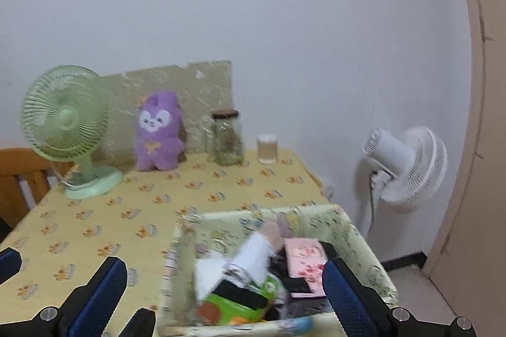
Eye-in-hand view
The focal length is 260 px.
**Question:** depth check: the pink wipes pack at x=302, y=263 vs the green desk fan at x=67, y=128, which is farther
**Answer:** the green desk fan

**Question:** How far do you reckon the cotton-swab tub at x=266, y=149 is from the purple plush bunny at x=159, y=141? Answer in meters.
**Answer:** ~0.289 m

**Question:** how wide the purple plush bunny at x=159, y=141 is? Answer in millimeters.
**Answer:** ~129 mm

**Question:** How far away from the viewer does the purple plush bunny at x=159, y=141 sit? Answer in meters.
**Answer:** ~0.662 m

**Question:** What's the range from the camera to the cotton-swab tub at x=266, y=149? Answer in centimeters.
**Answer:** ~67.3 cm

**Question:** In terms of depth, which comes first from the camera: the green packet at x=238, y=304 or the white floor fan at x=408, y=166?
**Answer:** the green packet

